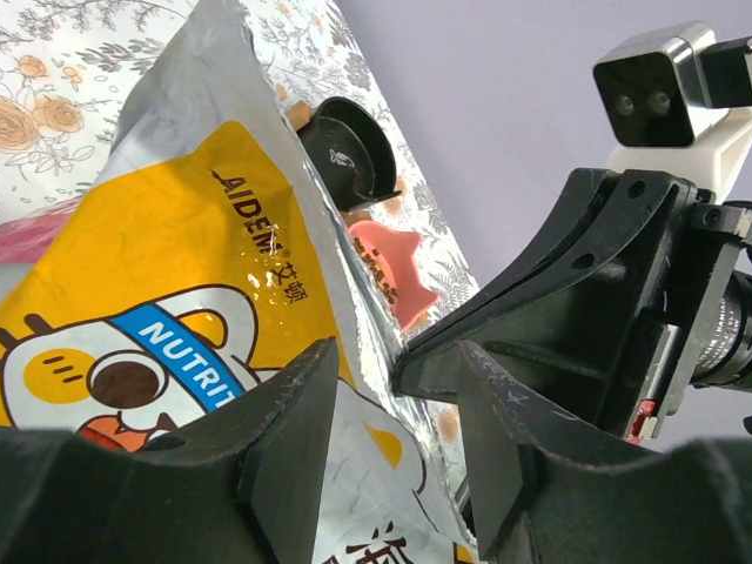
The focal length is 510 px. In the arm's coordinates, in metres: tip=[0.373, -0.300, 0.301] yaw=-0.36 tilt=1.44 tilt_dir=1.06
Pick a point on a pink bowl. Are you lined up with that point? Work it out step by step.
Pink bowl: pixel (387, 247)
Spot straight below the gripper: (53, 461)
Gap right in the picture: about 0.255 m
Gap up in the picture: about 0.267 m
Picture right, in the arm's axes = (cos(yaw), sin(yaw)) = (cos(-0.36), sin(-0.36)) = (0.936, -0.352)
Picture up, in the arm's axes = (-sin(yaw), cos(yaw)) = (0.352, 0.936)
Move = gap right * picture right + gap up * picture up = 0.255 * (0.936, -0.352) + 0.267 * (0.352, 0.936) = (0.333, 0.160) m
New position = tip + move = (0.373, -0.300) + (0.333, 0.160) = (0.706, -0.140) m
Distance to move = sqrt(0.333^2 + 0.160^2) = 0.369 m
Lined up (within 0.02 m)? 0.369 >= 0.02, so no
